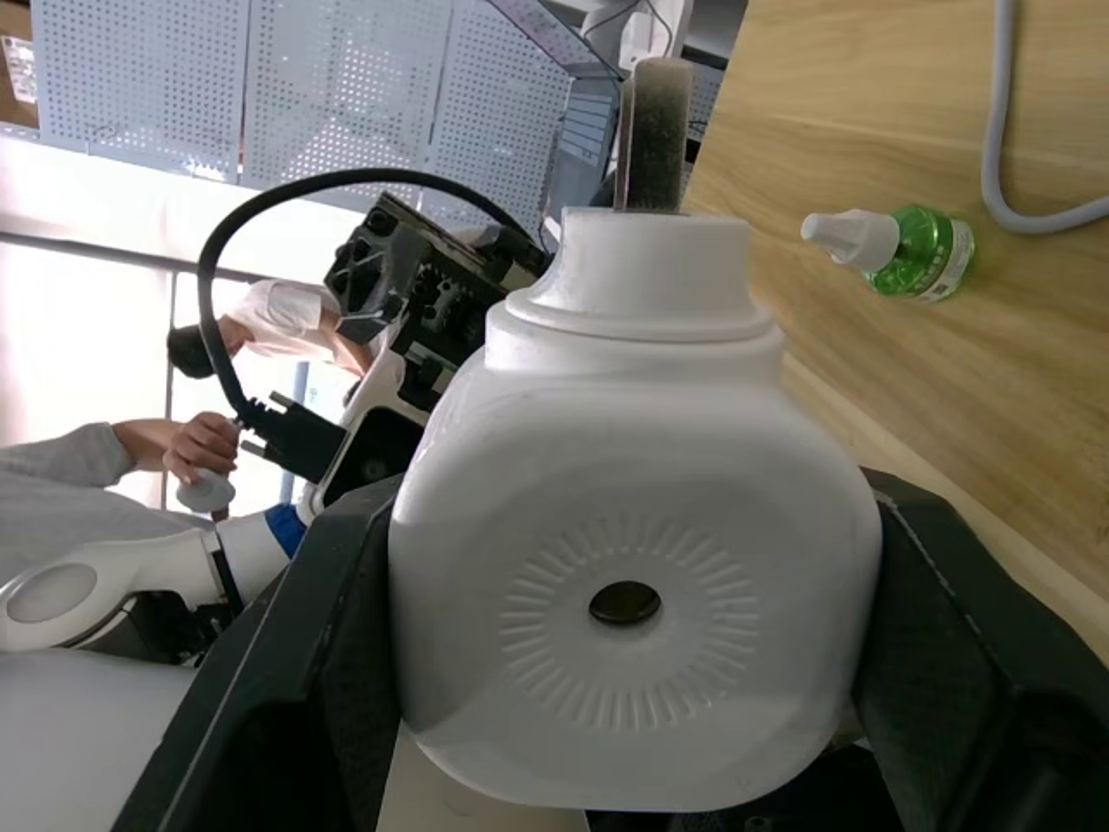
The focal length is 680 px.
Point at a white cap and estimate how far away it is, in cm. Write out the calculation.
Pixel: (860, 238)
Edge pixels: (806, 220), (895, 249)
Apparent span = √((895 − 806)² + (249 − 220)²) = 94 px
Real span ≈ 4.5 cm
Depth = focal length × real span ÷ apparent span = 680 × 4.5 ÷ 94 = 32.6 cm
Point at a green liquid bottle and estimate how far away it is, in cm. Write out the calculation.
Pixel: (914, 252)
Edge pixels: (801, 232), (971, 264)
Apparent span = √((971 − 801)² + (264 − 232)²) = 173 px
Real span ≈ 8.5 cm
Depth = focal length × real span ÷ apparent span = 680 × 8.5 ÷ 173 = 33.4 cm
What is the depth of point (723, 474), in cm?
6.9
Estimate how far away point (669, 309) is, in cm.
7.1
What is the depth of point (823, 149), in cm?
45.6
